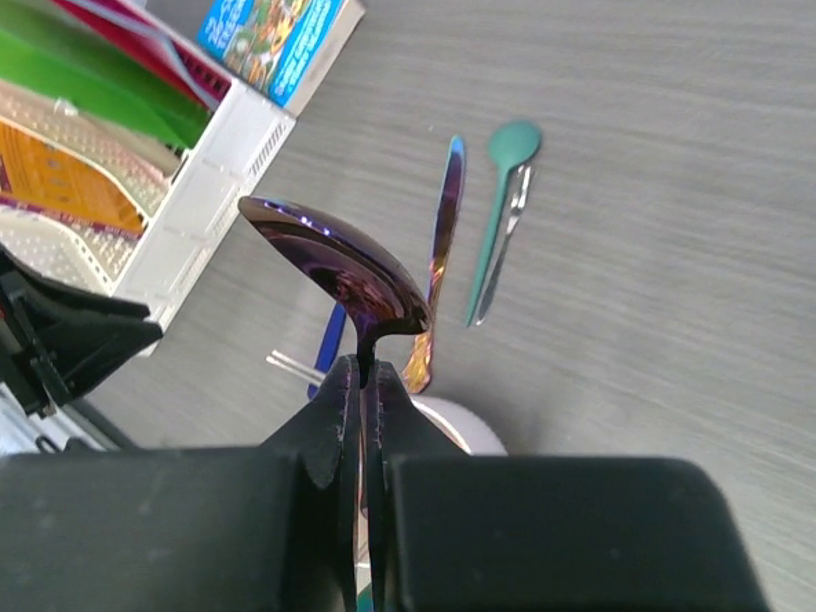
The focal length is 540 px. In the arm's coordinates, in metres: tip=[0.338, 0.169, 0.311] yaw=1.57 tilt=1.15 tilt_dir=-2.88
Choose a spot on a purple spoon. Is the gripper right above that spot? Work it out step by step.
Purple spoon: pixel (341, 266)
Going straight down, the gripper lands at: (571, 401)
Offset right in the picture ≈ 0.012 m (measured parallel to the ground, though from here the point appears left of the landing spot)
Offset up in the picture ≈ 0.020 m
Picture right, in the arm's axes = (cos(yaw), sin(yaw)) = (cos(1.57), sin(1.57)) = (0.001, 1.000)
Picture up, in the arm's axes = (-sin(yaw), cos(yaw)) = (-1.000, 0.001)
Move = offset right × picture right + offset up × picture up = 0.012 × (0.001, 1.000) + 0.020 × (-1.000, 0.001) = (-0.020, 0.012) m
Goal = tip + move = (0.338, 0.169) + (-0.020, 0.012) = (0.318, 0.181) m
Distance to move = √((-0.020)² + 0.012²) = 0.023 m
Lined up (within 0.02 m)? 0.023 ≥ 0.02, so no
